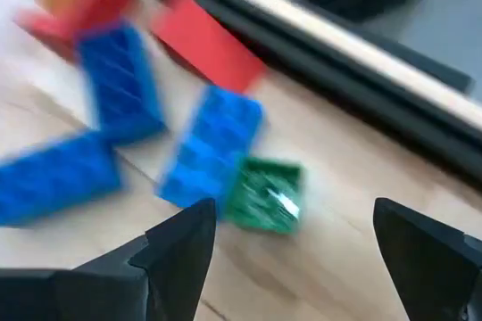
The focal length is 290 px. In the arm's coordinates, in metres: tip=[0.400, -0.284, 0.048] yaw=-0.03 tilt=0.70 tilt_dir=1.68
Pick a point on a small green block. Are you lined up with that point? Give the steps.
Small green block: at (264, 193)
Going straight down, the gripper lands at: (295, 219)
Offset right in the image ~ -0.014 m
Offset up in the image ~ 0.012 m
Image right, in the arm's axes = (cos(yaw), sin(yaw)) = (cos(-0.03), sin(-0.03)) = (1.000, -0.030)
Image up, in the arm's axes = (-sin(yaw), cos(yaw)) = (0.030, 1.000)
Move = offset right * image right + offset up * image up = -0.014 * (1.000, -0.030) + 0.012 * (0.030, 1.000) = (-0.014, 0.012) m
Goal = tip + move = (0.400, -0.284) + (-0.014, 0.012) = (0.386, -0.272) m
Length of the move = sqrt((-0.014)**2 + 0.012**2) = 0.018 m
Lined up (within 0.02 m)? 0.018 < 0.02, so yes
